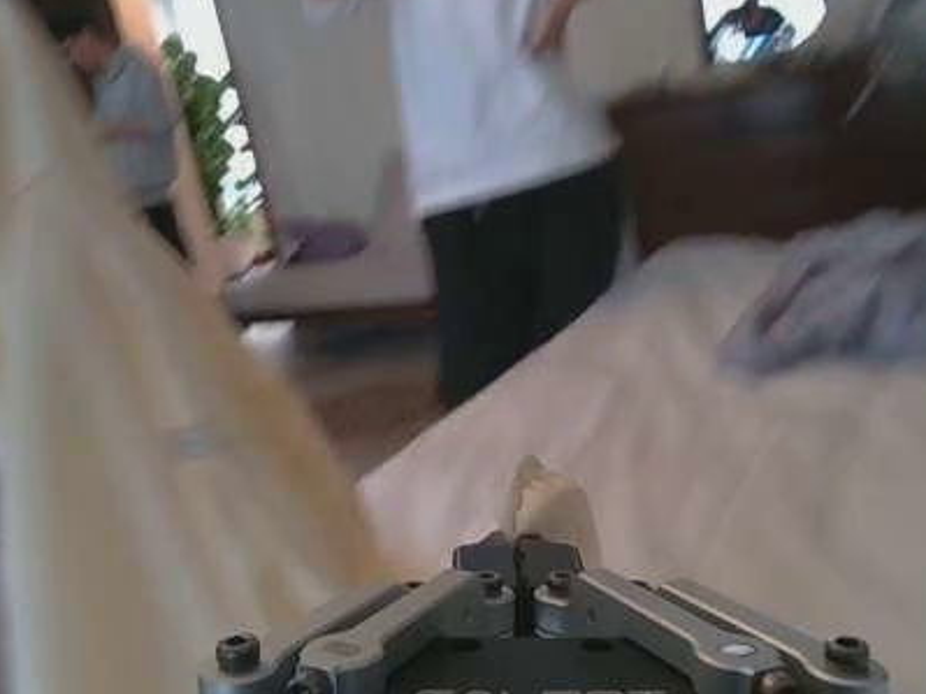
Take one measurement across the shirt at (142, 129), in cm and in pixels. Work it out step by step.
Real size ~ 58.3 cm
Edges: (113, 56), (168, 191)
Apparent size = sqrt((168 - 113)**2 + (191 - 56)**2) = 146 px
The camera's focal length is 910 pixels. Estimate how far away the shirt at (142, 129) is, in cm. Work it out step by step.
Distance from the camera = focal length * real size / apparent size = 910 * 58.3 / 146 = 363.4 cm
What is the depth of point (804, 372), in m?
1.04
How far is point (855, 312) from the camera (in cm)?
102.9
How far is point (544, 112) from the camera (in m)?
1.43
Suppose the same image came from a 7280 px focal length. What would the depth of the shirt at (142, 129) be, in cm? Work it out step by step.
Distance from the camera = focal length * real size / apparent size = 7280 * 58.3 / 146 = 2907.0 cm
